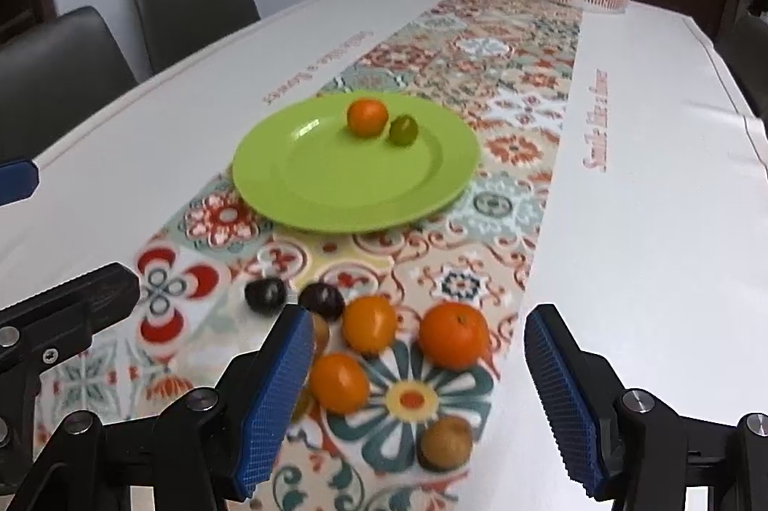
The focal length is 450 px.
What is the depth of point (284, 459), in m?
0.200
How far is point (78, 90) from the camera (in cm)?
73.4
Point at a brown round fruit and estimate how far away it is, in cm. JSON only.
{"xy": [447, 443], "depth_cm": 19.1}
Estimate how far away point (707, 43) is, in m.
0.776
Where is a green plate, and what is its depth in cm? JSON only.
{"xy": [301, 168], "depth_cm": 39.6}
